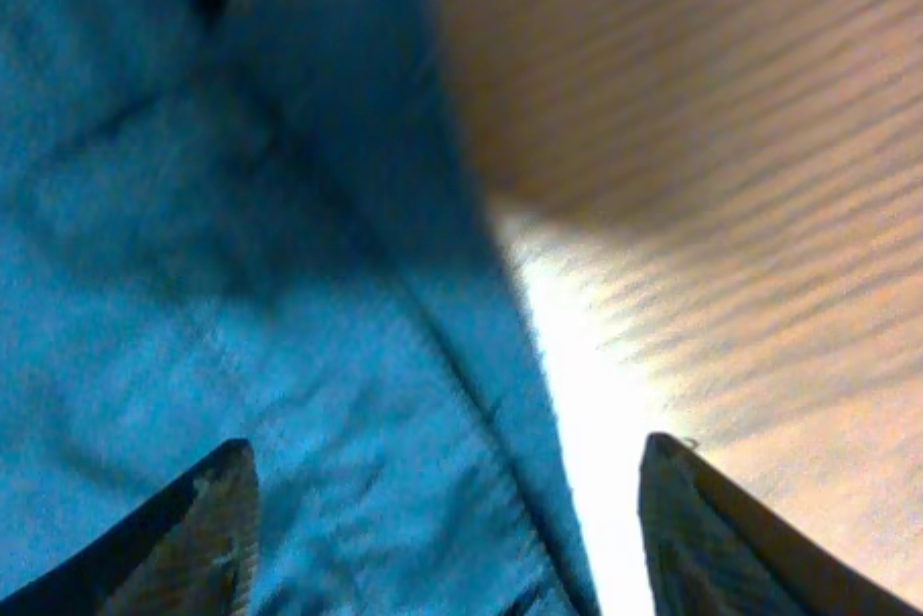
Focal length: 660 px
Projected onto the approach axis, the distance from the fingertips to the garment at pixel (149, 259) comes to 0.051 metres.
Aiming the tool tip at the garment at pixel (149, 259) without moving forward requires 0.061 metres left and 0.013 metres up.
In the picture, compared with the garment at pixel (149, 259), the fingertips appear lower.
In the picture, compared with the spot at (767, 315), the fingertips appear lower.
